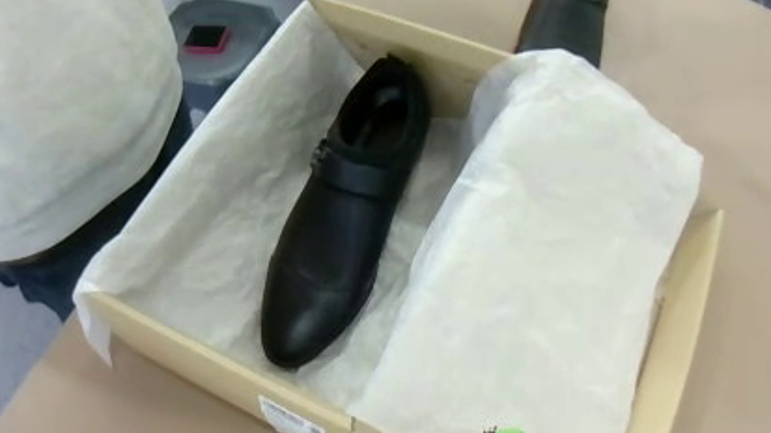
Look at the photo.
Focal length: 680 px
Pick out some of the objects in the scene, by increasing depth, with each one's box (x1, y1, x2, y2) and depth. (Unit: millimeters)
black leather shoe: [261, 56, 429, 370]; 517 mm
white tissue paper: [77, 4, 463, 407]; 580 mm

